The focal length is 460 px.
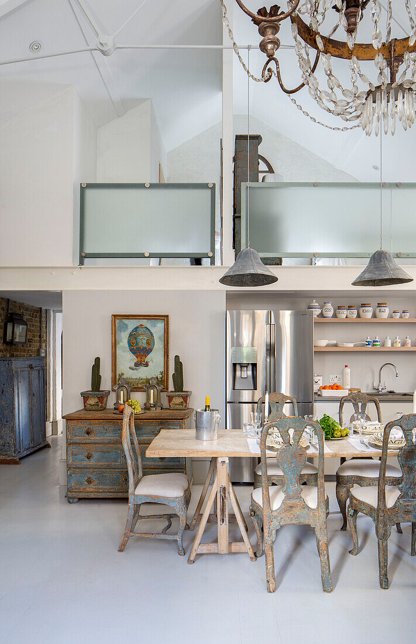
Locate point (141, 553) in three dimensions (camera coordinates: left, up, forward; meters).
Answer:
(0.48, -1.68, 3.36)

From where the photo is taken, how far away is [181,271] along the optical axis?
5105 millimetres

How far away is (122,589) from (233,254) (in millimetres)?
3402

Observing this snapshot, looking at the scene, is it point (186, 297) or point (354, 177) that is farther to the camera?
point (354, 177)

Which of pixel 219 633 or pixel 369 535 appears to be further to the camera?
pixel 369 535

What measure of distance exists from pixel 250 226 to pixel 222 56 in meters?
2.16

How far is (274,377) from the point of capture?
499cm

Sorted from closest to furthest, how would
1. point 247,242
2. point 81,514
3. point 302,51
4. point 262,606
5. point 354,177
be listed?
1. point 302,51
2. point 262,606
3. point 81,514
4. point 247,242
5. point 354,177

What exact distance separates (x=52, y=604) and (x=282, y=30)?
624cm

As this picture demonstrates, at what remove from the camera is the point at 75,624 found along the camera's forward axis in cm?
246

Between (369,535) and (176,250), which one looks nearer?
(369,535)

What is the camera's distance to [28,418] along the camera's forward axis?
21.2 ft

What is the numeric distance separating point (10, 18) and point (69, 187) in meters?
1.57

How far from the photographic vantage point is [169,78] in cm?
601

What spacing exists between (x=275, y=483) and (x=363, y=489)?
3.06ft

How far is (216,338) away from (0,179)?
2.94 metres

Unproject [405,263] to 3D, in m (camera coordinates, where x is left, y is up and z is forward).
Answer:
(-2.20, 0.66, 5.15)

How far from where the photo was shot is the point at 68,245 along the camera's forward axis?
5.04 meters

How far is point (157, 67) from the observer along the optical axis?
565cm

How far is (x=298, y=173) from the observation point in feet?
25.8

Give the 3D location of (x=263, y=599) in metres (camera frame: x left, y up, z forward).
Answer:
(-0.33, -1.64, 2.73)

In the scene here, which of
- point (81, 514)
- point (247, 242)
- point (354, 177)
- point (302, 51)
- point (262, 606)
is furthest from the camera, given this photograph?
point (354, 177)

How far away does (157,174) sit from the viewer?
6855 mm
